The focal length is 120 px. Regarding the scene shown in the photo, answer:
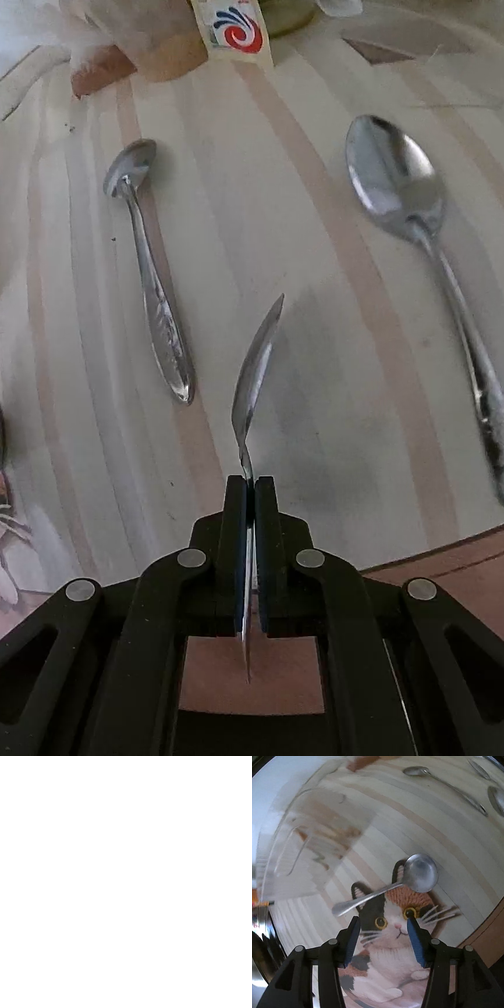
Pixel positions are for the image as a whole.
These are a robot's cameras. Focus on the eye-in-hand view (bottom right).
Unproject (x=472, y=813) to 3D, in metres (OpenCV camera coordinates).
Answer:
(0.131, -0.100, 0.106)

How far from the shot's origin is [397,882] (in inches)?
5.68

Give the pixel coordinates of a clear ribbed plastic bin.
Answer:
[308, 837]

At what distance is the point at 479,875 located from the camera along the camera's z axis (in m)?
0.11

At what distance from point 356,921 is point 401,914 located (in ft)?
0.21

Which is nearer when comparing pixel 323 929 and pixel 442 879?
pixel 442 879

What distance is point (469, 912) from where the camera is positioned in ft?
0.36

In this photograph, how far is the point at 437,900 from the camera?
0.13 m

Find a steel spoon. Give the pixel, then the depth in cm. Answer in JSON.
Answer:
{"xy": [417, 874], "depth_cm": 13.4}

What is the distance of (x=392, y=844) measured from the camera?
151 millimetres

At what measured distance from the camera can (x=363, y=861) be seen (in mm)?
166

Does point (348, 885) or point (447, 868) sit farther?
point (348, 885)

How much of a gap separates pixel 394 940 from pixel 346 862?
0.13m

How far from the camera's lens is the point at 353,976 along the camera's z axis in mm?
168

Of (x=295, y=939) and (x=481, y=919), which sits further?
(x=295, y=939)

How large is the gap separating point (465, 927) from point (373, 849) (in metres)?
0.16

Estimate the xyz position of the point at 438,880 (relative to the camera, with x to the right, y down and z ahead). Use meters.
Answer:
(0.070, -0.002, 0.127)

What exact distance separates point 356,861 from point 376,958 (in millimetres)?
148

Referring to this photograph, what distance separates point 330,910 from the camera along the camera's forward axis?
7.40 inches
